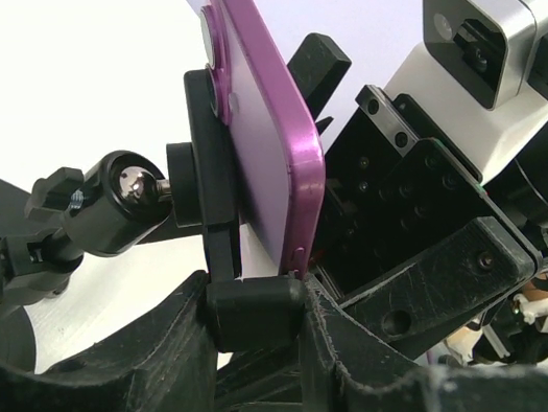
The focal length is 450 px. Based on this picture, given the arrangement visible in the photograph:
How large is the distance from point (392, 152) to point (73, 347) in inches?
9.98

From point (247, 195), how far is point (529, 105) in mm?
105

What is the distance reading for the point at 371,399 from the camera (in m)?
0.04

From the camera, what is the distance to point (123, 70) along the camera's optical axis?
0.50 m

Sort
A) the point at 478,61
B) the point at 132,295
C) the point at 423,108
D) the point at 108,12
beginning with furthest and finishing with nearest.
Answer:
1. the point at 108,12
2. the point at 132,295
3. the point at 423,108
4. the point at 478,61

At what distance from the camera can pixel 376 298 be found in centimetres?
14.7

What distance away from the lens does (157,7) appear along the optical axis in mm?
624

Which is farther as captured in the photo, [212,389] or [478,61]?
[478,61]

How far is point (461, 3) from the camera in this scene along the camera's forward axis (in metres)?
0.14

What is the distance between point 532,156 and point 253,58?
0.533 ft

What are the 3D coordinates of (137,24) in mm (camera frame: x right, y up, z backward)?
(-168, 222, -564)

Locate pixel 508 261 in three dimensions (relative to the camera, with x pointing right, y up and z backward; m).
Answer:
(0.069, -0.016, -0.131)

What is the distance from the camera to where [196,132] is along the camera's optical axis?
5.29 inches

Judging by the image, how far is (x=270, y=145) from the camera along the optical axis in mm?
96

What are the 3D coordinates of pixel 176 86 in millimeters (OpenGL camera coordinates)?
(-121, 148, -571)

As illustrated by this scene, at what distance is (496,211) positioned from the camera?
15.1 cm

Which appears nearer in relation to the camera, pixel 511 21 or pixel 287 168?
pixel 287 168

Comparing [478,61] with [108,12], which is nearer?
[478,61]

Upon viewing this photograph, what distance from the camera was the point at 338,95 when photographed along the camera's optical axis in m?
0.76

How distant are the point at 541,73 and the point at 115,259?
322 mm

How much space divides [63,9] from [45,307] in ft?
1.05

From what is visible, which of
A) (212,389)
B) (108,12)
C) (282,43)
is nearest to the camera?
(212,389)
